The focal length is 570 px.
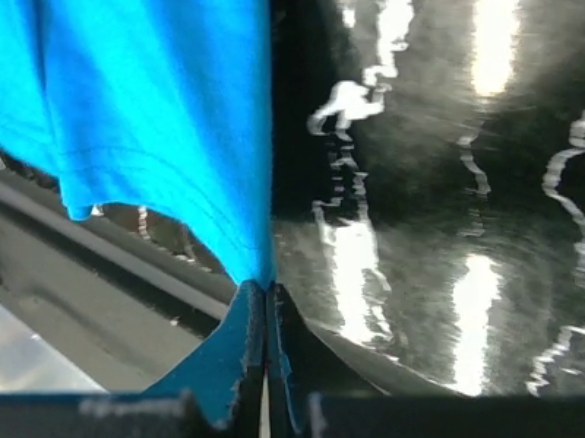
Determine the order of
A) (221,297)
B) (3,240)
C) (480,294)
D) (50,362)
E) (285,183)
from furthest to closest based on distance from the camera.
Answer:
(50,362), (3,240), (221,297), (285,183), (480,294)

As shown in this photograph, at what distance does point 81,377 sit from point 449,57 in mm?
383

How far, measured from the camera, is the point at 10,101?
228mm

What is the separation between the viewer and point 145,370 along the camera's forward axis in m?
0.31

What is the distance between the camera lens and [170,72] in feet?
0.47

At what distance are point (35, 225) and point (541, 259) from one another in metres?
0.29

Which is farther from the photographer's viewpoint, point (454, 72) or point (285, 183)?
point (285, 183)

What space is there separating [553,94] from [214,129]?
0.251 feet

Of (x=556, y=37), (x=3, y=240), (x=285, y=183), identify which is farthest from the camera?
(x=3, y=240)

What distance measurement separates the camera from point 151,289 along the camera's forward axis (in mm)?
267

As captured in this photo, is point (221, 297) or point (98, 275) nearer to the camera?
point (221, 297)

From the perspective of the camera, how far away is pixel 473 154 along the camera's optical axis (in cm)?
11.6

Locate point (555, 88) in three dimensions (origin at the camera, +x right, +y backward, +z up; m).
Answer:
(0.045, -0.099, 0.022)

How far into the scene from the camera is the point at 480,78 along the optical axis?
107 mm

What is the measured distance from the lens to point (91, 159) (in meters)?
0.20

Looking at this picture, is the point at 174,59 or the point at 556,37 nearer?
the point at 556,37

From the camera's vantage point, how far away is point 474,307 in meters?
0.14

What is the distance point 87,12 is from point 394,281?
0.377 feet

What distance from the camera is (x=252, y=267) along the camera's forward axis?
0.15 metres

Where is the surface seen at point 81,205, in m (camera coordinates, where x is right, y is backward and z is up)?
(-0.079, -0.210, 0.005)

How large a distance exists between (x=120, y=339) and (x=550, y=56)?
271 mm

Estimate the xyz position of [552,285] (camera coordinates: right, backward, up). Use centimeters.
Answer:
(5.4, -12.0, -1.4)

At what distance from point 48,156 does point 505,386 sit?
7.41 inches
